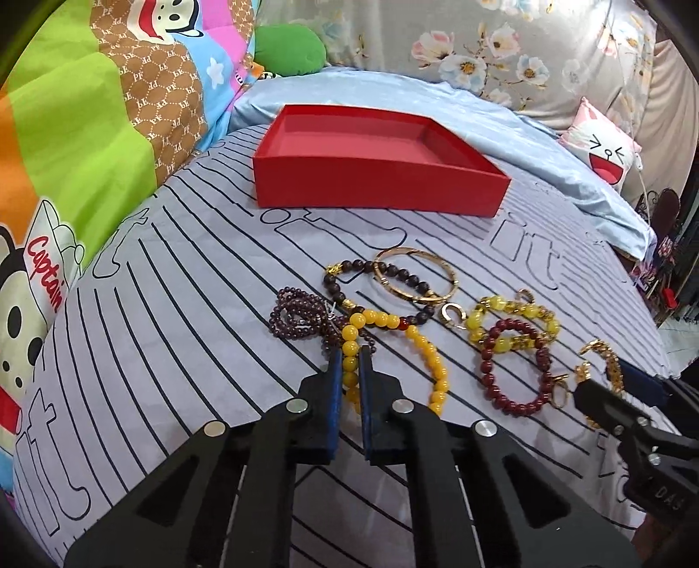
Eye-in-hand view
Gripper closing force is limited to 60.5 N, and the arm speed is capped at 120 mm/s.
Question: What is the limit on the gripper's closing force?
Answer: The gripper's closing force is limited to 60.5 N.

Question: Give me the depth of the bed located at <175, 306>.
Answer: around 14.3 cm

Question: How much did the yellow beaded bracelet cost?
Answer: The photo can't show what the bracelet cost.

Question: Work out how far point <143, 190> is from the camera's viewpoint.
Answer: around 22.0 cm

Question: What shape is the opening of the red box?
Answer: Rectangular

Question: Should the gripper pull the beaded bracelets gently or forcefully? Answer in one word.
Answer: Gently

